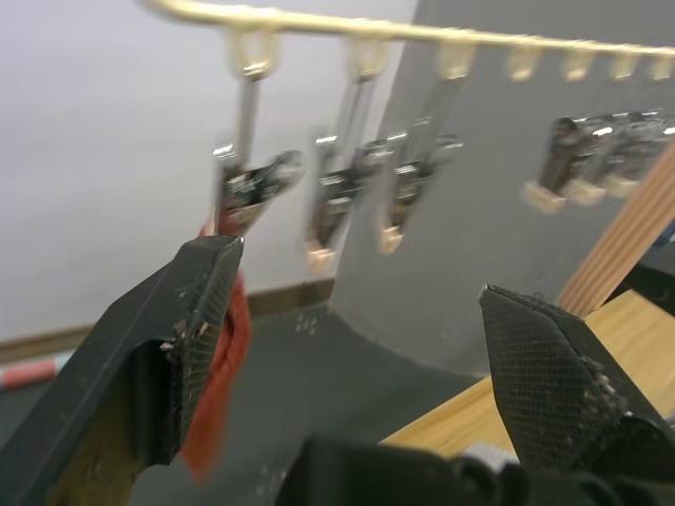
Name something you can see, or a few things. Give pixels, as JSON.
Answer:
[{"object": "clips", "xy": [247, 190]}]

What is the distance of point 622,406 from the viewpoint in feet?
0.202

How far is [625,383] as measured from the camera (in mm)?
66

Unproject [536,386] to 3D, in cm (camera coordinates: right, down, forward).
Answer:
(3.8, 2.5, 7.9)

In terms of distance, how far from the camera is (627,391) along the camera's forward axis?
64mm

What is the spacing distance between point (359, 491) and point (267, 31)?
0.415 feet

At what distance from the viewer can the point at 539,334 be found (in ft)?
0.263

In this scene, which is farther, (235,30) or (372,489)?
(235,30)

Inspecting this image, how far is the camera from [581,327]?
7.7 centimetres

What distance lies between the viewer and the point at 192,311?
66 mm

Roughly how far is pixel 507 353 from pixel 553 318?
1.5 cm

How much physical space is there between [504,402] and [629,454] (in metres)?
0.029

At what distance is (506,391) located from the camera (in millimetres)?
89

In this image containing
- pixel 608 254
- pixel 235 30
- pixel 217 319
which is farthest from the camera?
pixel 608 254

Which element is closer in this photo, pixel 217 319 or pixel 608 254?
pixel 217 319

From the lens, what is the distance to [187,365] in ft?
0.213

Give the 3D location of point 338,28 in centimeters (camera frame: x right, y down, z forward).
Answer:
(-0.1, -7.9, 14.4)

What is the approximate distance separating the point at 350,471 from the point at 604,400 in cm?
4.5
